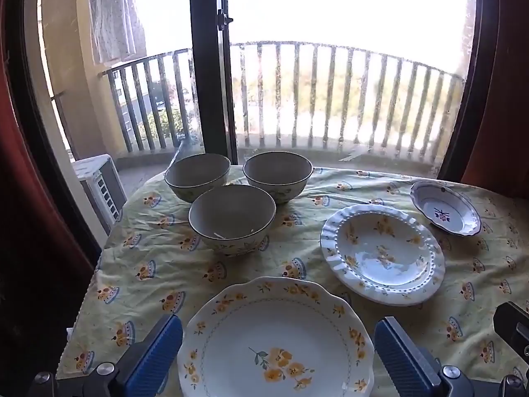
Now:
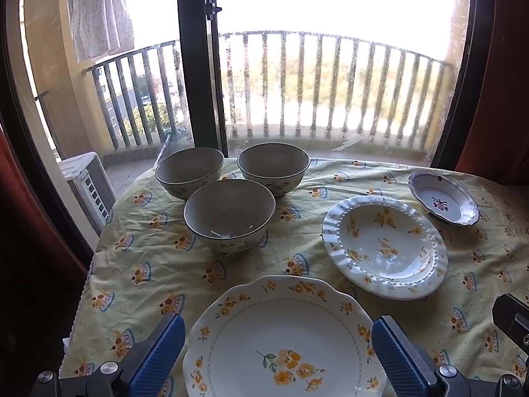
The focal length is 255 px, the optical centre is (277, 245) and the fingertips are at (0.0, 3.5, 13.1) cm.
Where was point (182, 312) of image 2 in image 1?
[181, 309]
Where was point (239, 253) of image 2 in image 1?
[240, 255]
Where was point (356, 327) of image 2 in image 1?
[348, 329]
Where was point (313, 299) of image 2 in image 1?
[306, 300]
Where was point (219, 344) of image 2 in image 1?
[213, 338]
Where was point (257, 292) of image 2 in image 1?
[253, 292]
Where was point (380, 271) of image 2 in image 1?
[375, 277]
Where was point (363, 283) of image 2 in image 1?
[357, 287]
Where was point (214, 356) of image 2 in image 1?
[208, 349]
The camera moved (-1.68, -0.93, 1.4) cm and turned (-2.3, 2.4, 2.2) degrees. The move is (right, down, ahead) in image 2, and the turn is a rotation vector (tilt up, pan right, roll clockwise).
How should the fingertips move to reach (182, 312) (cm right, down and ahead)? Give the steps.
In image 1: (181, 309)
Lens distortion: too large to triangulate
Depth by eye ≈ 30.8 cm
Right of the camera ≈ -12.4 cm
Down from the camera ≈ 8.8 cm
Offset = (right, down, depth) - fingertips = (-12.4, 8.8, 30.8) - (0.0, 3.5, 13.1) = (-12.4, 5.3, 17.7) cm
Would the fingertips close on that exact spot? no
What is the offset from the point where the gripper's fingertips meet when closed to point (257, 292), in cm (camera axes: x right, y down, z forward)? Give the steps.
In image 1: (253, 292)
Lens distortion: small
Corrected for the turn = (253, 292) rotated by (2.3, -2.4, -2.2) degrees = (244, 283)
Shift in x = 244 - 257 = -13 px
Pixels from centre = 244 - 277 = -33 px
Depth = (focal length · move right - pixels from centre · move ahead) / shift = (255 · (-1.68) - (-33) · 1.4) / (-13) = (-428.4 - (-46.2)) / (-13) = -382.2 / (-13) = 29.4 cm
Right of the camera = (x - centre x) · depth / focal length = (257 - 277) · 29.4 / 255 = -2.3 cm
Down from the camera = (y - centre y) · depth / focal length = (292 - 245) · 29.4 / 255 = 5.4 cm
Offset = (right, down, depth) - fingertips = (-2.3, 5.4, 29.4) - (0.0, 3.5, 13.1) = (-2.3, 1.9, 16.3) cm
Would the fingertips close on that exact spot? no
